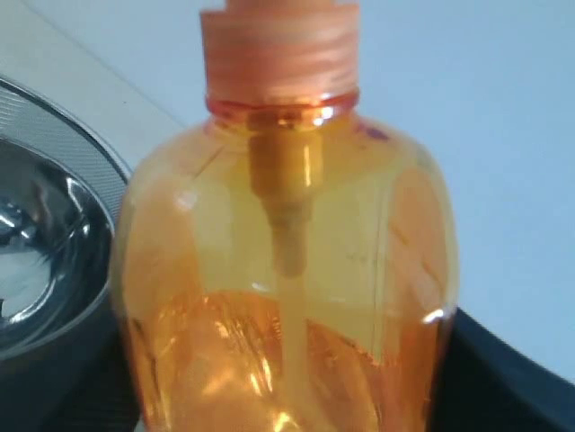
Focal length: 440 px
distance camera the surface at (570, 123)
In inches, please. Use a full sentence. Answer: The camera sees the surface at (570, 123) at a depth of 15.4in.
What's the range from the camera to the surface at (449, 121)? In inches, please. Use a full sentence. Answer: The surface at (449, 121) lies at roughly 16.8in from the camera.
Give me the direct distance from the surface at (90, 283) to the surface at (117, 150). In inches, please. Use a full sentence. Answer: The Euclidean distance from the surface at (90, 283) to the surface at (117, 150) measures 9.3in.
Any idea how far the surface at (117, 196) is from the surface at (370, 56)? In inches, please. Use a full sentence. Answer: The estimated distance from the surface at (370, 56) to the surface at (117, 196) is 11.4in.
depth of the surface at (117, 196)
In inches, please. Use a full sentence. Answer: The surface at (117, 196) is at a depth of 9.7in.
